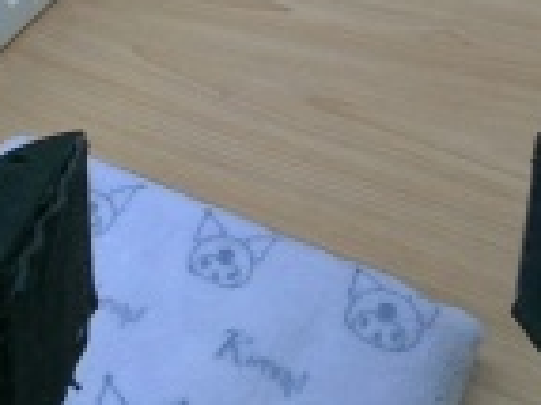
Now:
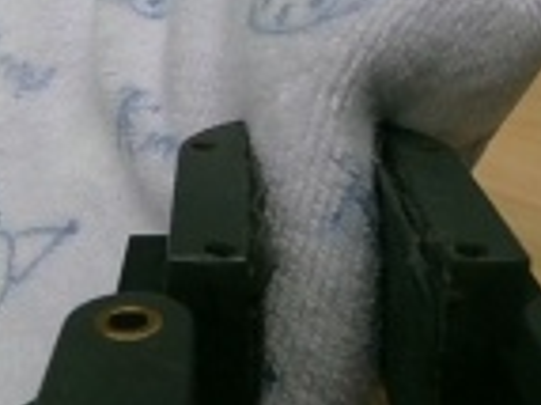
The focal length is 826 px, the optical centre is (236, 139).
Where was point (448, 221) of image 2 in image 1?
on the gripper
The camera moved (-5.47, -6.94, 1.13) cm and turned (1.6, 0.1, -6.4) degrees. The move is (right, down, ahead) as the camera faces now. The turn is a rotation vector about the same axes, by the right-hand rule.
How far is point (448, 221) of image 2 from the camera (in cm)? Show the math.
Same point in image 1: it moves with the camera, so can't triangulate
Depth by eye ~ 7.7 cm
